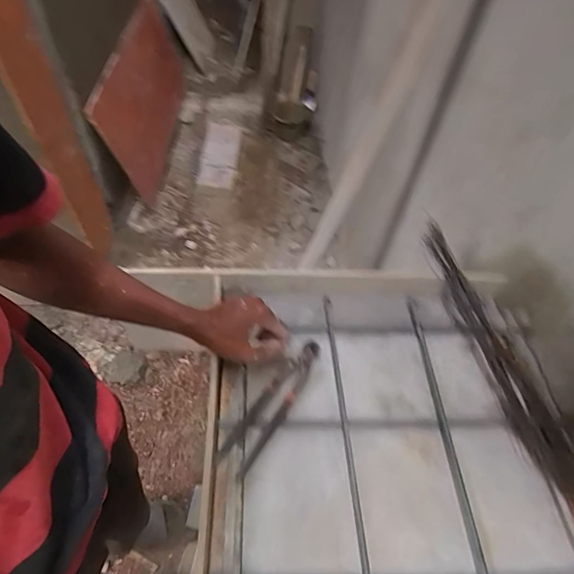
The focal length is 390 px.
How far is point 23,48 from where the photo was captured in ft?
4.446

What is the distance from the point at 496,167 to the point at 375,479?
920 millimetres

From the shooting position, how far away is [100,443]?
411mm

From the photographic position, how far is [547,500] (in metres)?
0.505

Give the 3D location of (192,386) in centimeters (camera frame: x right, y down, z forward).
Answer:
(-36.4, 38.2, 152.0)

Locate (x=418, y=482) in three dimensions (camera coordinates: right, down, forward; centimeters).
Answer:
(16.8, 24.8, 50.0)

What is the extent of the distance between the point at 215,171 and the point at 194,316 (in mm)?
2034

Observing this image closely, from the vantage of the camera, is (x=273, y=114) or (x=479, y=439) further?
(x=273, y=114)

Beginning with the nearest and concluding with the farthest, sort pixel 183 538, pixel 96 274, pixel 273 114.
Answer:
pixel 96 274 < pixel 183 538 < pixel 273 114

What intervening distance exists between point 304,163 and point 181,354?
147.1 centimetres

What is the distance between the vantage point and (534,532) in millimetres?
480

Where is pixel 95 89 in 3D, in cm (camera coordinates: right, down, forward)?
(-78.8, -81.4, 162.2)

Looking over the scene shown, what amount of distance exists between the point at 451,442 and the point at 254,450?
0.878ft

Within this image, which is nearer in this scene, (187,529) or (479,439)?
(479,439)

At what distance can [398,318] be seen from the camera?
2.138ft

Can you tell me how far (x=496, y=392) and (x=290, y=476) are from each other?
0.330m

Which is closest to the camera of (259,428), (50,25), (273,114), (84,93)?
(259,428)

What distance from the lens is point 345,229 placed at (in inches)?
72.25

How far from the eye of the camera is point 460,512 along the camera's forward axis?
0.480m

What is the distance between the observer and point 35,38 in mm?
1355

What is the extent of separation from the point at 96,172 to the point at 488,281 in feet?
5.766

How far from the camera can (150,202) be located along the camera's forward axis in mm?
2144

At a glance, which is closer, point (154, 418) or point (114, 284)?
point (114, 284)
